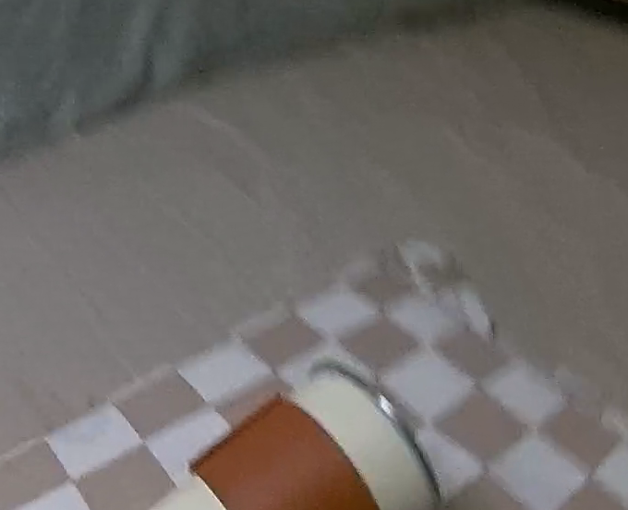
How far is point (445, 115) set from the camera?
2.775 ft

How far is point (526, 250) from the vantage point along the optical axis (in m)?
0.602

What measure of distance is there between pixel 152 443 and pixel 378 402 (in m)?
0.129

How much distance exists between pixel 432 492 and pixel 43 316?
39.2 cm

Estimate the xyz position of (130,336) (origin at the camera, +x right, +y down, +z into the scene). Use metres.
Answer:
(-0.137, 0.059, 0.502)

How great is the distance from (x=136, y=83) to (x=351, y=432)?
74.9 centimetres

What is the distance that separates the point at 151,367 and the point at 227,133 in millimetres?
392

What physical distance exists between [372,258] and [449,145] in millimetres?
253

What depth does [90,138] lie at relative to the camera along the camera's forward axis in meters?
0.802

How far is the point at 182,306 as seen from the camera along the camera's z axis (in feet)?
1.744

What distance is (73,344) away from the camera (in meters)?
0.494

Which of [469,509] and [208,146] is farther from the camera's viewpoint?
[208,146]

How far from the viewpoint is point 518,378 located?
353 mm

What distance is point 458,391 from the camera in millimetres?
342

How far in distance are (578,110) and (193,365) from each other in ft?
2.378

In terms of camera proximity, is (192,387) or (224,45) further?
(224,45)

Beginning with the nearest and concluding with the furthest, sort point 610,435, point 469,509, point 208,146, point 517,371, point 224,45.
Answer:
point 469,509, point 610,435, point 517,371, point 208,146, point 224,45

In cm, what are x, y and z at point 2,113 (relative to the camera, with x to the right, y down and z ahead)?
(-36.8, -18.5, 76.8)

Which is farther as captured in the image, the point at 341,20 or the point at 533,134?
the point at 341,20

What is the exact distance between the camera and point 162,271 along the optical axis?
0.570 metres

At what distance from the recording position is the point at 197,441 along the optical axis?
12.29 inches

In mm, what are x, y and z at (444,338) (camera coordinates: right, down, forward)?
(72, 44, 375)

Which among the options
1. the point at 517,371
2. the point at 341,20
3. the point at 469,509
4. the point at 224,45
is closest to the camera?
the point at 469,509
